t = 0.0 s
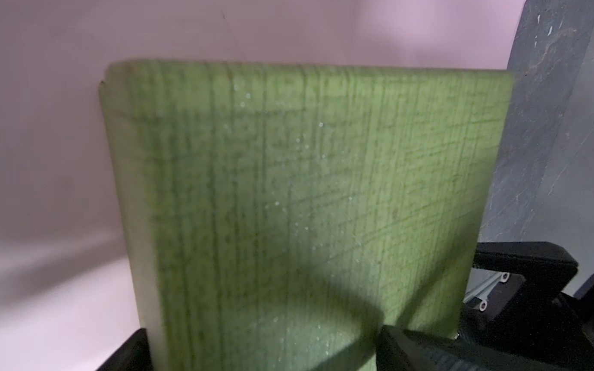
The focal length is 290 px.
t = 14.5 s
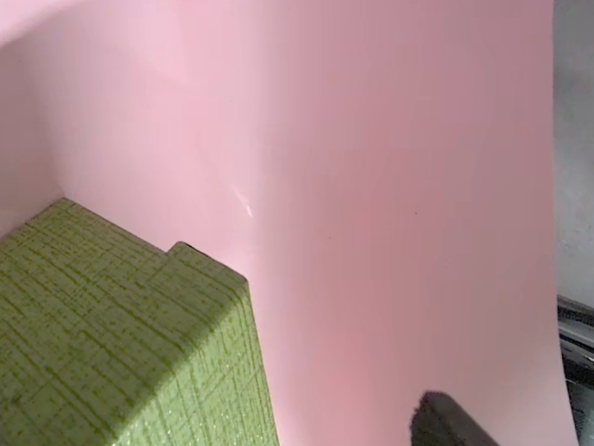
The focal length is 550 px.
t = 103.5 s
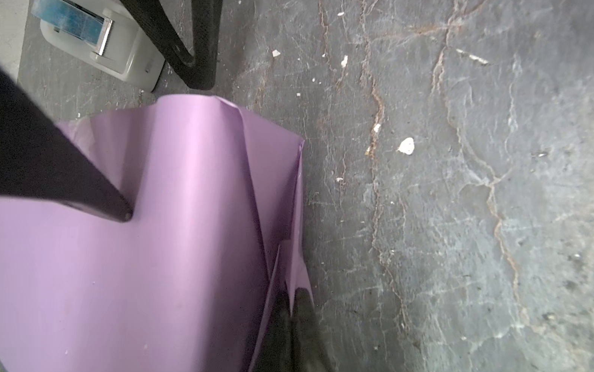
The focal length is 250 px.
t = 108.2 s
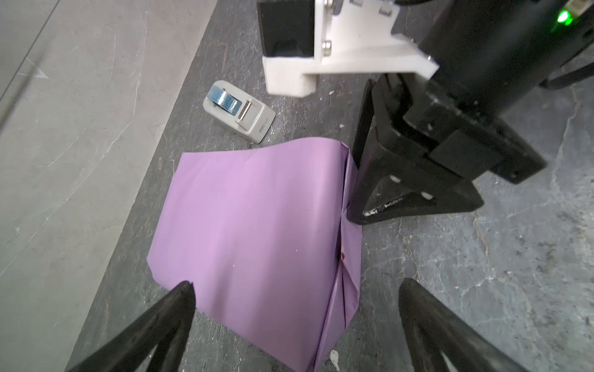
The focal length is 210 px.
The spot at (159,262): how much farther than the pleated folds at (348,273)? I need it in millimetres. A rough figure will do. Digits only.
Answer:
65
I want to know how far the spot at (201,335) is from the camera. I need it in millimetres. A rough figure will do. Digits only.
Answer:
256
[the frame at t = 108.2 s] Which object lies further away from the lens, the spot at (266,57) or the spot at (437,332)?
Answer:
spot at (266,57)
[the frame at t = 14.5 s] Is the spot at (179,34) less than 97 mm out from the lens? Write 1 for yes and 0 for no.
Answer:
0
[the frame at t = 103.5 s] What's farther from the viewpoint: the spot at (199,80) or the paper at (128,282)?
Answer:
spot at (199,80)
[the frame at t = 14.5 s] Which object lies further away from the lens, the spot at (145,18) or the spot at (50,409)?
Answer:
spot at (145,18)
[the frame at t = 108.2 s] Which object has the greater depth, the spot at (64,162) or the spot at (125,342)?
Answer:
spot at (64,162)
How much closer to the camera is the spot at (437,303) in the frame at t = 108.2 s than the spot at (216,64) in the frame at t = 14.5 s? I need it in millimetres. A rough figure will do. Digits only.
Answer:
135
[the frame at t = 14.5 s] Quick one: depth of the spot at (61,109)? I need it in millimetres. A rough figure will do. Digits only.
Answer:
157
